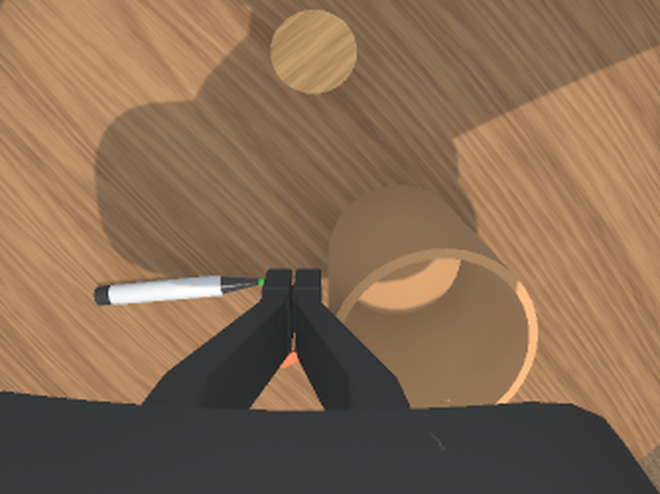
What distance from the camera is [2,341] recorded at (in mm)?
264

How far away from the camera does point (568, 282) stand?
252 millimetres

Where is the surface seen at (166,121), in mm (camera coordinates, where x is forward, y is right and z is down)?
(228, -76, -59)

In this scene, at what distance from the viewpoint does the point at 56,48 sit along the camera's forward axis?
0.22 meters

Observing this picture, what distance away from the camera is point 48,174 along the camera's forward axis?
0.23 m

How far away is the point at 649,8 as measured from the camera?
8.19 inches

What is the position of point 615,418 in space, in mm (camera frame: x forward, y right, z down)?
(279, 180, 107)

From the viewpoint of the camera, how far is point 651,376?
0.27 meters

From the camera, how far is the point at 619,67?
0.22 m

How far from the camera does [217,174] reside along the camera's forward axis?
23.5 cm
